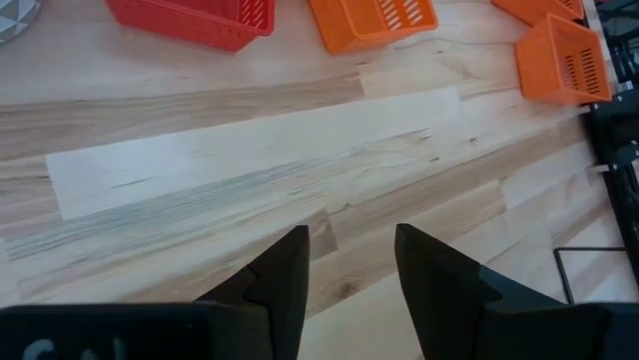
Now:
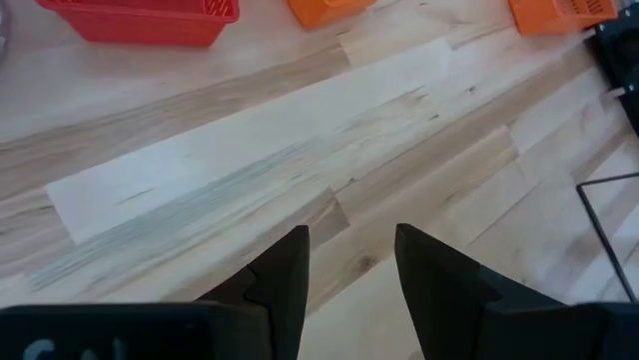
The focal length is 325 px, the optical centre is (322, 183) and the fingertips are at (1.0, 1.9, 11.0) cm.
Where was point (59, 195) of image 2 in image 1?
[58, 167]
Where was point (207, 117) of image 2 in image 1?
[220, 119]
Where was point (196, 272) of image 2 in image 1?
[180, 269]
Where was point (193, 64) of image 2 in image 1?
[217, 66]
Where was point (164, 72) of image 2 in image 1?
[187, 68]
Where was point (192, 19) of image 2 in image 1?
[225, 24]
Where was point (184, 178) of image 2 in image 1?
[185, 174]
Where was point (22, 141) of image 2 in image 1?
[32, 107]
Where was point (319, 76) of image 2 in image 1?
[333, 100]
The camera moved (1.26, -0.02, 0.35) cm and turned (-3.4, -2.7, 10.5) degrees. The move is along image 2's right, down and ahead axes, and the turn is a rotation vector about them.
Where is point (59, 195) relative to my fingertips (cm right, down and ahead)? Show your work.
In image 1: (58, 167)
Lens distortion: small
With the camera's turn undone = (58, 167) rotated by (3.4, 2.7, -10.5) degrees = (82, 194)
Disparity in x = 82 - 59 = 23 px
Pixels from centre = 82 - 322 = -240 px
Depth = (focal length * move right - pixels from centre * move ahead) / disparity = (325 * 1.26 - (-240) * 0.35) / 23 = (409.5 - (-84)) / 23 = 493.5 / 23 = 21.5 cm
Right of the camera ~ -17.7 cm
Down from the camera ~ 0.8 cm
From the fingertips = (right, down, depth) - fingertips = (-17.7, 0.8, 21.5) - (1.0, 1.9, 11.0) = (-18.7, -1.1, 10.5) cm
Between the fingers? no
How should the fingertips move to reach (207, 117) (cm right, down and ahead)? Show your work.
In image 1: (220, 119)
Lens distortion: small
With the camera's turn undone = (220, 119) rotated by (3.4, 2.7, -10.5) degrees = (224, 118)
Disparity in x = 224 - 207 = 17 px
Pixels from centre = 224 - 322 = -98 px
Depth = (focal length * move right - pixels from centre * move ahead) / disparity = (325 * 1.26 - (-98) * 0.35) / 17 = (409.5 - (-34.3)) / 17 = 443.8 / 17 = 26.1 cm
Right of the camera ~ -9.4 cm
Down from the camera ~ -5.3 cm
From the fingertips = (right, down, depth) - fingertips = (-9.4, -5.3, 26.1) - (1.0, 1.9, 11.0) = (-10.4, -7.2, 15.1) cm
Between the fingers? no
